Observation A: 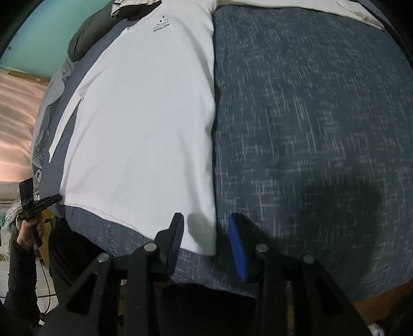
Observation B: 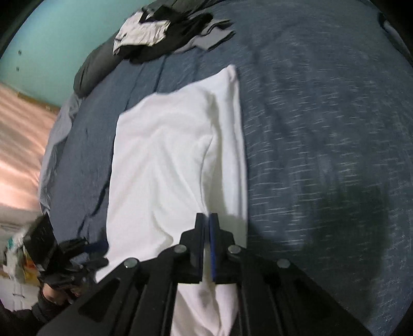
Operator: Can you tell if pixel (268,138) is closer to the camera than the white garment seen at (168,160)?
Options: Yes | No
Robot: Yes
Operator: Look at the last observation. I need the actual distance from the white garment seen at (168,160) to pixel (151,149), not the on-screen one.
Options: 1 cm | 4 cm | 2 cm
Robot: 4 cm
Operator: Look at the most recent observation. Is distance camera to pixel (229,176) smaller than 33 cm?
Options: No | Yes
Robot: Yes
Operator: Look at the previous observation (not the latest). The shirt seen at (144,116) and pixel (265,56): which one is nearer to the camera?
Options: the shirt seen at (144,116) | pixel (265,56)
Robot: pixel (265,56)
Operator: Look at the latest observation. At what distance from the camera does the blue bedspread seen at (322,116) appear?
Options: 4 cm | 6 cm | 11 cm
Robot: 11 cm
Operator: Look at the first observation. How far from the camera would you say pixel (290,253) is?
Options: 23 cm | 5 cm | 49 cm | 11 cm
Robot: 11 cm
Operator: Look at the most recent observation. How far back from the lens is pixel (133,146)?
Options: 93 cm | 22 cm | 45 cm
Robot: 22 cm
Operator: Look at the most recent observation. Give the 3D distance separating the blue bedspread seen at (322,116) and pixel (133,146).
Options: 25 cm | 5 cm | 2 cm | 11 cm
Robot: 25 cm
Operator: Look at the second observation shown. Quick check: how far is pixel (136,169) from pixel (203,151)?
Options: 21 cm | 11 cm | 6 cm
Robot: 11 cm
